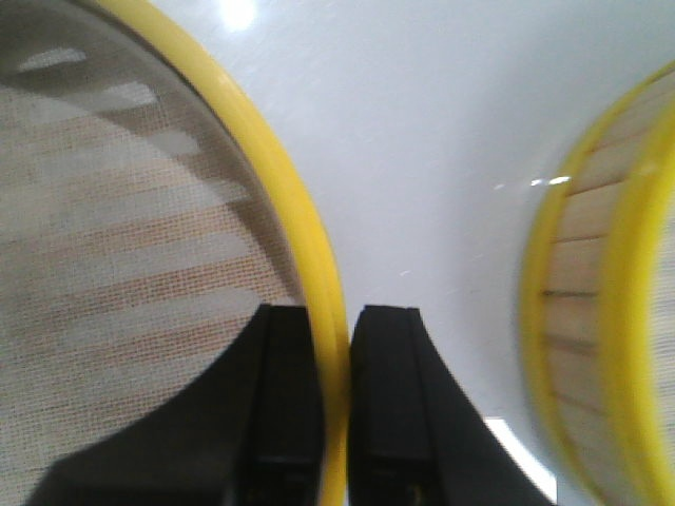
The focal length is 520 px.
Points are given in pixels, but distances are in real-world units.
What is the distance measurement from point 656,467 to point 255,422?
0.123 m

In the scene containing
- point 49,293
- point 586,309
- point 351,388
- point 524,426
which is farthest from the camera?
point 524,426

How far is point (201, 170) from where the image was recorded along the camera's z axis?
185 millimetres

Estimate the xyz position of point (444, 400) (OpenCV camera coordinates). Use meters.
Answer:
(0.017, 0.028, 0.085)

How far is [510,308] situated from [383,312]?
111 millimetres

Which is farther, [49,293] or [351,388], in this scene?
[49,293]

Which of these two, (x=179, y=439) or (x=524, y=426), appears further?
(x=524, y=426)

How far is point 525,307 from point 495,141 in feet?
0.219

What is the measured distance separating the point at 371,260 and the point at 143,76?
0.346 feet

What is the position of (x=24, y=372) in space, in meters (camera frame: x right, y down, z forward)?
(-0.109, 0.050, 0.182)

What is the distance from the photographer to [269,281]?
185 mm

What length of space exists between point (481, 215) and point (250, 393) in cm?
14.9

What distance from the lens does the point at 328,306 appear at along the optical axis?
10.3cm

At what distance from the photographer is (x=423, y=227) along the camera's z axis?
0.205 m

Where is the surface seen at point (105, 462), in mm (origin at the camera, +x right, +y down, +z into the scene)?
(-28, 28, 64)

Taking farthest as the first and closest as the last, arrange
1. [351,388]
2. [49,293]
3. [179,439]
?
[49,293]
[351,388]
[179,439]

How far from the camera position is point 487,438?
77 mm

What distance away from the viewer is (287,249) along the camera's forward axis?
0.604 ft

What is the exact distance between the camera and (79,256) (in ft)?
0.609

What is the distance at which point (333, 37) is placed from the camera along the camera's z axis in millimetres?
207

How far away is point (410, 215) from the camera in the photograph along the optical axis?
20.5 centimetres

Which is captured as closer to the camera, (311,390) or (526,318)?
(311,390)

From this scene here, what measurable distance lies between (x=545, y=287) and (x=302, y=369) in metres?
0.125
